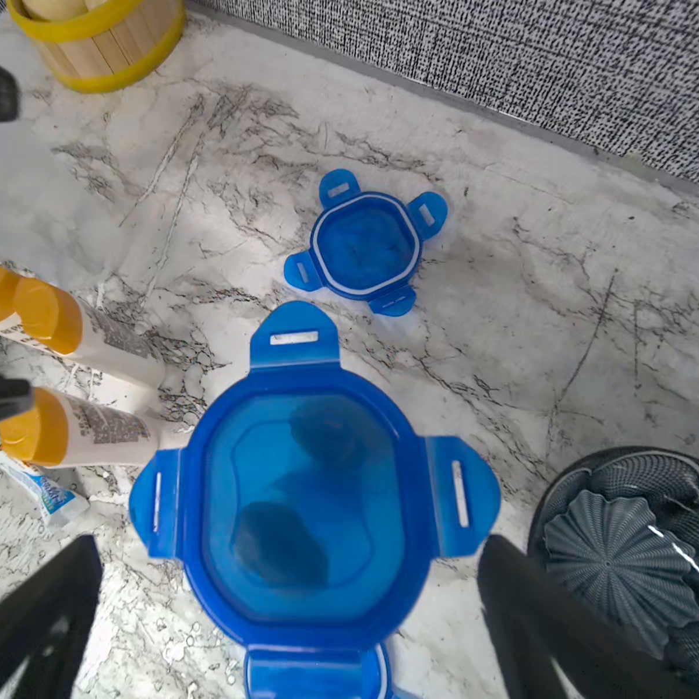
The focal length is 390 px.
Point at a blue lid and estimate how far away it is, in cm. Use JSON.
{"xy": [309, 502], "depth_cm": 13.3}
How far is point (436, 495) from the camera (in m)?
0.123
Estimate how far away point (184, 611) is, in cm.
25.6
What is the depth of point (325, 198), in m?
0.325
